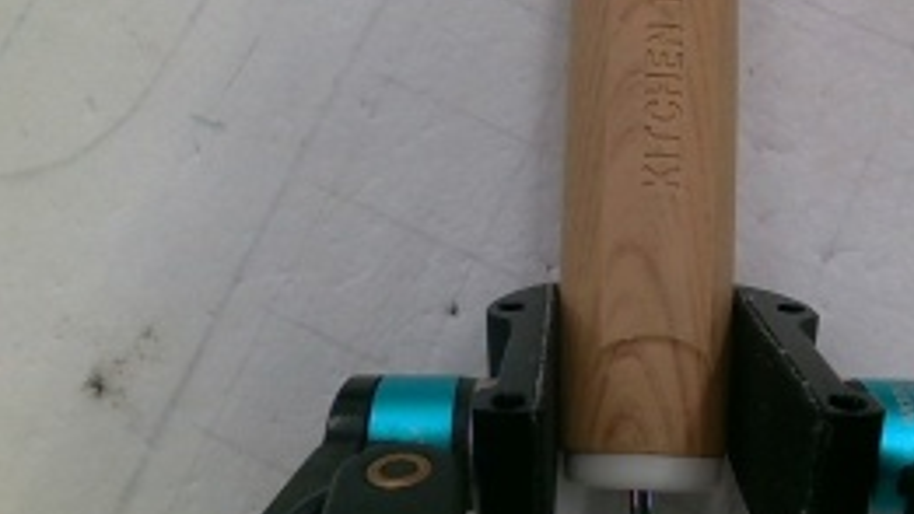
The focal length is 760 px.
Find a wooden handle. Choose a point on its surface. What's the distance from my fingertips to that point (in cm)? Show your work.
Where the fingertips would meet: pixel (636, 365), depth ~ 11.4 cm
Wooden handle: pixel (649, 145), depth ~ 8.7 cm
Forward = object depth - fingertip depth = 8.7 - 11.4 = -2.7 cm
Right of the fingertips ~ -0.1 cm
Down from the fingertips ~ -2.7 cm
Straight-line distance = sqrt(forward**2 + right**2 + down**2) = sqrt((-2.7)**2 + (-0.1)**2 + (-2.7)**2) = 3.8 cm
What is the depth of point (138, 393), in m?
0.111
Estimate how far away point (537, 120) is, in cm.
11.6
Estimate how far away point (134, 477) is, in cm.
10.9
